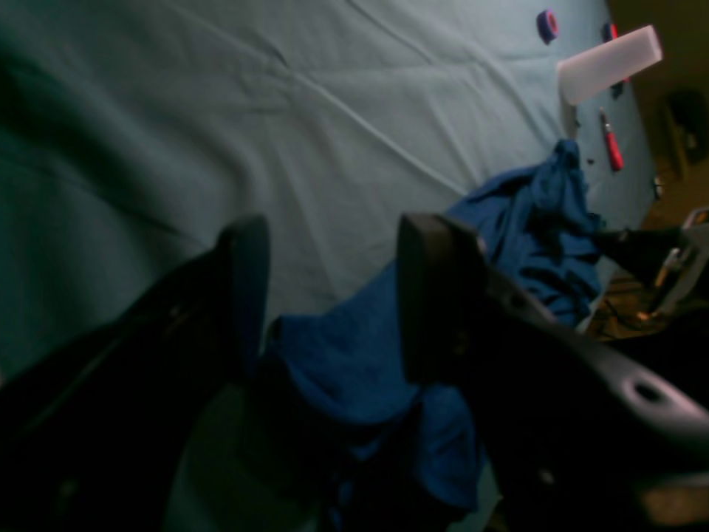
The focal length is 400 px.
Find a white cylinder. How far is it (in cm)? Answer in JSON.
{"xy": [611, 61], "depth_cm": 67.3}
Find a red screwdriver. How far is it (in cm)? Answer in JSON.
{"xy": [608, 130], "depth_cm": 85.1}
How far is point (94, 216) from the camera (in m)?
0.20
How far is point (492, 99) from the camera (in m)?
0.51
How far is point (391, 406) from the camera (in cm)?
26.6
